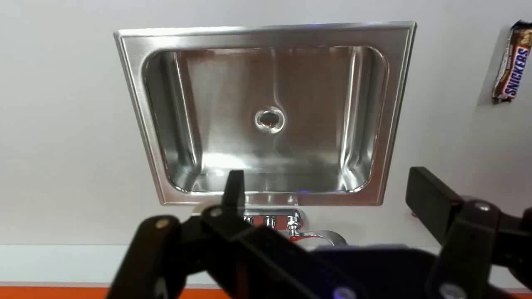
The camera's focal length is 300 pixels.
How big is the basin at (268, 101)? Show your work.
Real span ≈ 47.3 cm
Edge pixels: (137, 120), (398, 113)
Apparent span = √((398 − 137)² + (120 − 113)²) = 261 px
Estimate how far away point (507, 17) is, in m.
0.46
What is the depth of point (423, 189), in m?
0.14
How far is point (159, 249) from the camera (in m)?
0.09
